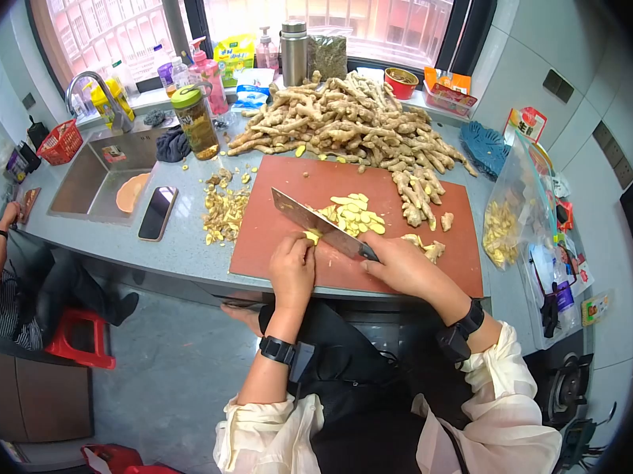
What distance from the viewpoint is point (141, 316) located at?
111.4cm

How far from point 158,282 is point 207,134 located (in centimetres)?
102.0

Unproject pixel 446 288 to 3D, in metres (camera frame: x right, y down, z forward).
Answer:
(0.177, 0.070, 0.291)

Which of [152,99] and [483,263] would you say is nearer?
[483,263]

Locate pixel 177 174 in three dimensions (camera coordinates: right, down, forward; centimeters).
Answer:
(-36.6, -16.6, 55.2)

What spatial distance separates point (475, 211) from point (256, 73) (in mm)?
779

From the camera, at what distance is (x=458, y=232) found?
489mm

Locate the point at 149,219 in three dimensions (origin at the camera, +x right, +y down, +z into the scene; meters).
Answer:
(-0.398, -0.040, 0.478)

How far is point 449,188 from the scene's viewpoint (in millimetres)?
538

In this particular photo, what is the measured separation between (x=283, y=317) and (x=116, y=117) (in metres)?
0.874

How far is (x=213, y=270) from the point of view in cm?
44.9

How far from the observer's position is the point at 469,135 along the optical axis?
657 millimetres

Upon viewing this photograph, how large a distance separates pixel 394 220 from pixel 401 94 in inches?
17.14

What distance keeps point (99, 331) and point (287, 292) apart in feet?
4.642

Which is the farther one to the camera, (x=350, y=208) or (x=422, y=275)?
(x=350, y=208)

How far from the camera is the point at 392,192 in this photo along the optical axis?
529mm

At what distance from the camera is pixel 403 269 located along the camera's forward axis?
31.2 cm

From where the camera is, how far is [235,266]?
1.465ft

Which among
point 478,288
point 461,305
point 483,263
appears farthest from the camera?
point 483,263

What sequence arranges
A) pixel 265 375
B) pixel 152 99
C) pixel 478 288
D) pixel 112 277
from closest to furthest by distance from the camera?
pixel 265 375 → pixel 478 288 → pixel 152 99 → pixel 112 277

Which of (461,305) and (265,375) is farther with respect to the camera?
(265,375)

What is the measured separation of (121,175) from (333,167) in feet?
3.217

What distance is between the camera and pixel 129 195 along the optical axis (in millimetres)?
730
